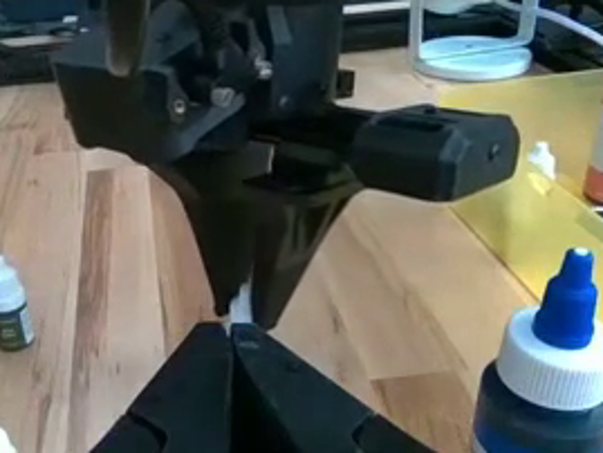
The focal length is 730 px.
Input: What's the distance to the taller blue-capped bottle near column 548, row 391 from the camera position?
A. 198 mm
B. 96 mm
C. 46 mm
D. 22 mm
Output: A
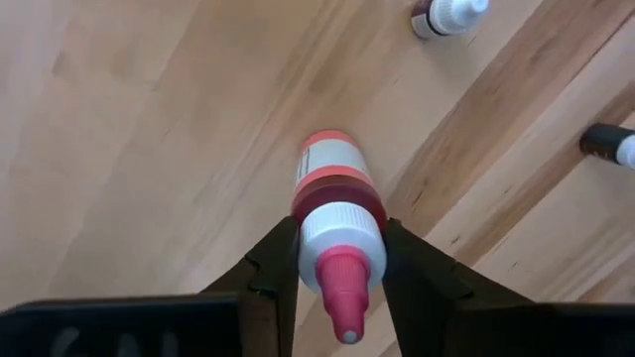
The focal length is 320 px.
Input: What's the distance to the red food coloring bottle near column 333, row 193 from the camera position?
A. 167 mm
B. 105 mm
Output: B
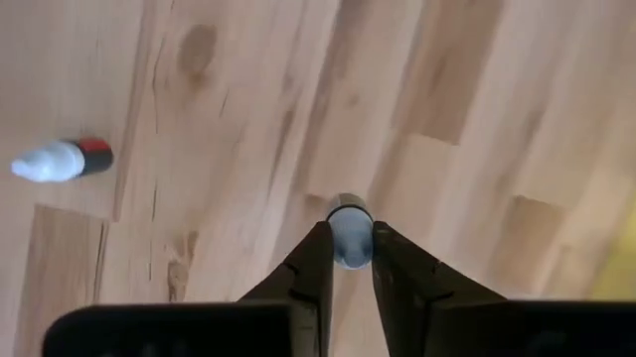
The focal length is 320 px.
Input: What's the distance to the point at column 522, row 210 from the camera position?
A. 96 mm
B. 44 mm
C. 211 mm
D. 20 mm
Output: C
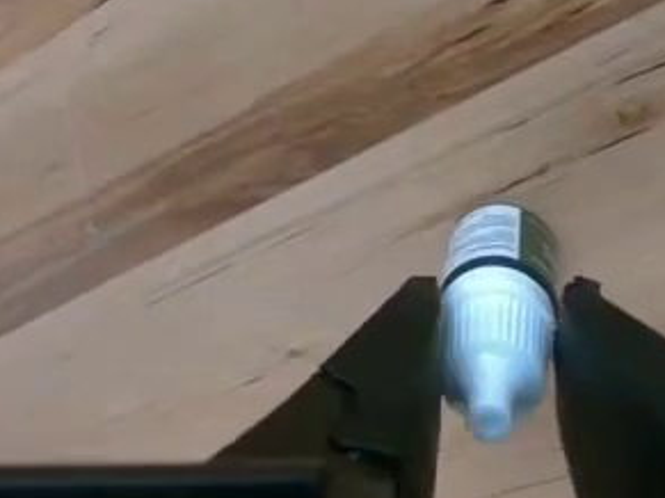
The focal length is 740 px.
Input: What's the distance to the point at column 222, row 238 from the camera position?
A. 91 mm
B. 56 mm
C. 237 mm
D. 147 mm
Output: D
